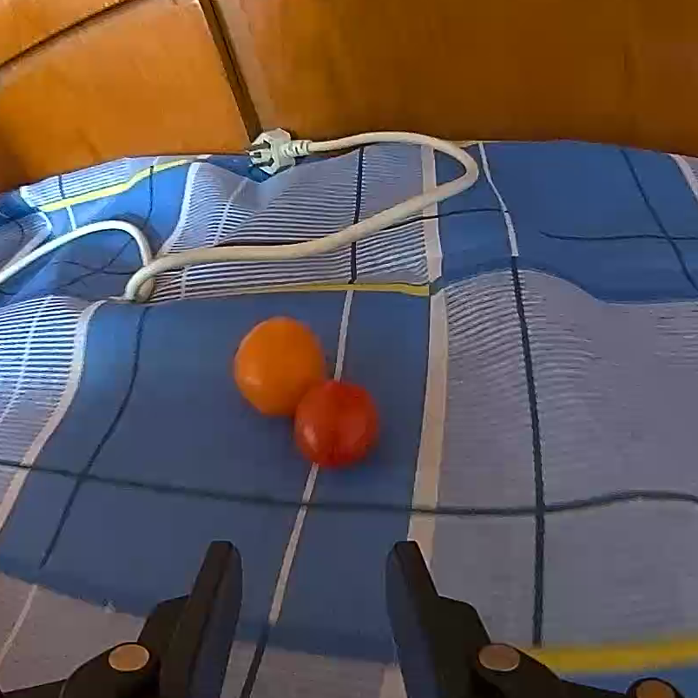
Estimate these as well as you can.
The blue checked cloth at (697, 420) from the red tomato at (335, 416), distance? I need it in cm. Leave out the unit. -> 13.1
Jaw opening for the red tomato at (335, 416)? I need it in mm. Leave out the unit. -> 28
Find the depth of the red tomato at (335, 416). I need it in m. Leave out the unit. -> 0.174
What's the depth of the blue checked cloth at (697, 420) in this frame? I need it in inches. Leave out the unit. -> 6.1
